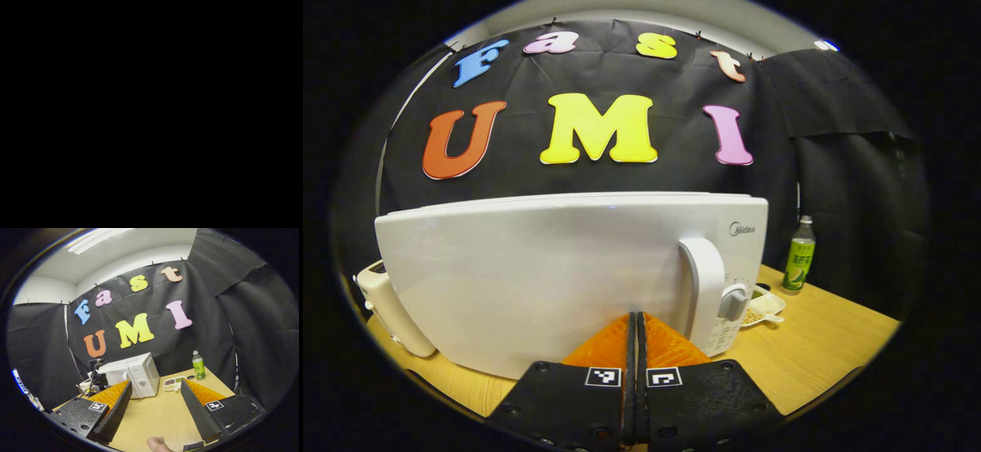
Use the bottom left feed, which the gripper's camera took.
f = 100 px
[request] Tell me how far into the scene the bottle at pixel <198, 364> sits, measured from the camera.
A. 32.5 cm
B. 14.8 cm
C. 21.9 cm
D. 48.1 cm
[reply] D
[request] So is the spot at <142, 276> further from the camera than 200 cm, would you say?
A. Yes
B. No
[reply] B
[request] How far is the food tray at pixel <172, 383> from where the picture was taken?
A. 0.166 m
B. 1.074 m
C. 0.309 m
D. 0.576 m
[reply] D
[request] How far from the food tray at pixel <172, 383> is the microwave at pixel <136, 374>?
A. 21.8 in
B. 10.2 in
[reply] B
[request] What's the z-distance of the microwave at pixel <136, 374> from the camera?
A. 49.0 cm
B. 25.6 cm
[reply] A
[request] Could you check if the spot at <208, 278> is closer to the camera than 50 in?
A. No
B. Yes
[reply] B
